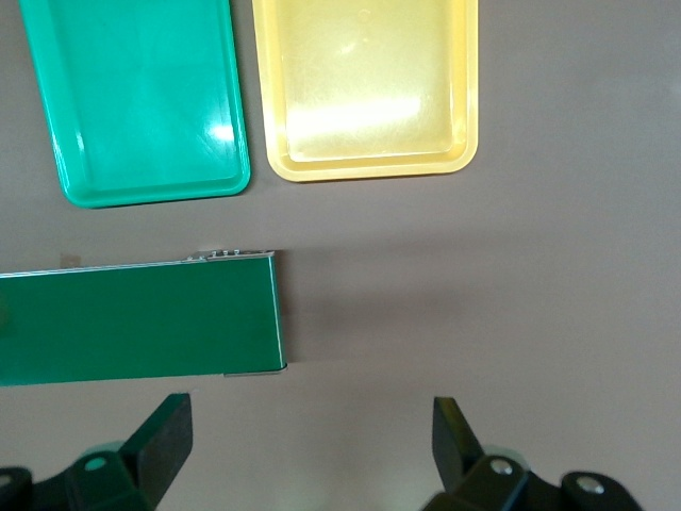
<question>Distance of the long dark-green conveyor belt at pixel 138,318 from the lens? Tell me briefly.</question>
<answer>Its depth is about 52.3 centimeters.</answer>
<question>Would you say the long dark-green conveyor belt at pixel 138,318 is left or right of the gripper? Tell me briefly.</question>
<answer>left</answer>
